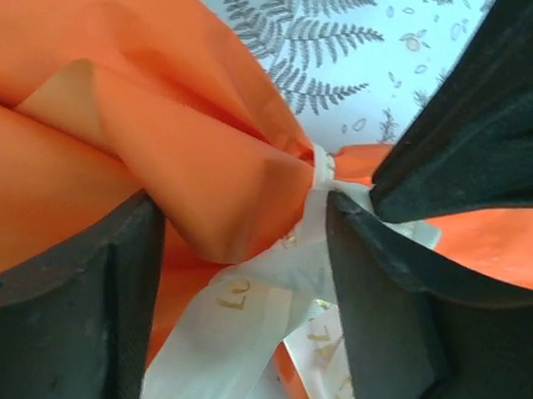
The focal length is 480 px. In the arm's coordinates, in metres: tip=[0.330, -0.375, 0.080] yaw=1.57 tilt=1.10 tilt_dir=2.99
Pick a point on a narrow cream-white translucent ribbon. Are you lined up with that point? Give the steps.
Narrow cream-white translucent ribbon: pixel (210, 364)
Spot straight below the gripper: (243, 199)
Error right in the picture: about -0.008 m
Error up in the picture: about -0.050 m
Picture right, in the arm's axes = (cos(yaw), sin(yaw)) = (cos(1.57), sin(1.57)) = (0.001, 1.000)
Picture up, in the arm's axes = (-sin(yaw), cos(yaw)) = (-1.000, 0.001)
Move = error right * picture right + error up * picture up = -0.008 * (0.001, 1.000) + (-0.050) * (-1.000, 0.001) = (0.050, -0.008) m
Goal = tip + move = (0.330, -0.375) + (0.050, -0.008) = (0.380, -0.383) m
Length of the move = sqrt(0.050^2 + (-0.008)^2) = 0.051 m
Lined up (within 0.02 m)? 0.051 >= 0.02, so no
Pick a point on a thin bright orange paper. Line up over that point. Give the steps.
Thin bright orange paper: pixel (123, 91)
Spot straight below the gripper: (243, 199)
Error right in the picture: about -0.039 m
Error up in the picture: about 0.026 m
Picture right, in the arm's axes = (cos(yaw), sin(yaw)) = (cos(1.57), sin(1.57)) = (0.001, 1.000)
Picture up, in the arm's axes = (-sin(yaw), cos(yaw)) = (-1.000, 0.001)
Move = error right * picture right + error up * picture up = -0.039 * (0.001, 1.000) + 0.026 * (-1.000, 0.001) = (-0.026, -0.039) m
Goal = tip + move = (0.330, -0.375) + (-0.026, -0.039) = (0.304, -0.414) m
Length of the move = sqrt((-0.026)^2 + (-0.039)^2) = 0.047 m
Lined up before the move (within 0.02 m)? 0.047 >= 0.02, so no
